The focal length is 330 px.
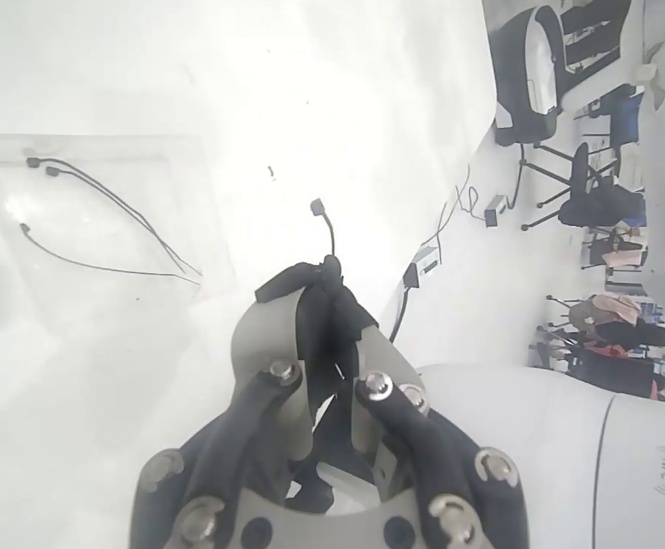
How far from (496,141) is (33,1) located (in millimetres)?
2642

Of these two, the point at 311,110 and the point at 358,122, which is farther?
the point at 358,122

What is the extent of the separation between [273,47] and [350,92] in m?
0.093

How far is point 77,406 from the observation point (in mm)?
192

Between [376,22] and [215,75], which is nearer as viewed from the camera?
[215,75]

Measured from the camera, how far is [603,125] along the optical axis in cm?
315.7

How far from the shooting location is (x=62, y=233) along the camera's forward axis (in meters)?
0.187

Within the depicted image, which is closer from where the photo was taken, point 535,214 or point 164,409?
point 164,409

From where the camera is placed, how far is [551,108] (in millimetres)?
2049

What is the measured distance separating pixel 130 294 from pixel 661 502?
0.388m

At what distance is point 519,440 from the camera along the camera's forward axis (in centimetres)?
28.4

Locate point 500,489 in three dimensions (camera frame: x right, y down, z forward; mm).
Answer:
(35, 45, 66)

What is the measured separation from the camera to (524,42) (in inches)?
73.67

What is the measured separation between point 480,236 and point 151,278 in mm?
2451

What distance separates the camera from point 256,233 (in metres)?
0.274

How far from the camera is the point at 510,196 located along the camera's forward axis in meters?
2.643

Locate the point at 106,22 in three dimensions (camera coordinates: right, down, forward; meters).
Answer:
(-0.127, -0.140, 0.200)
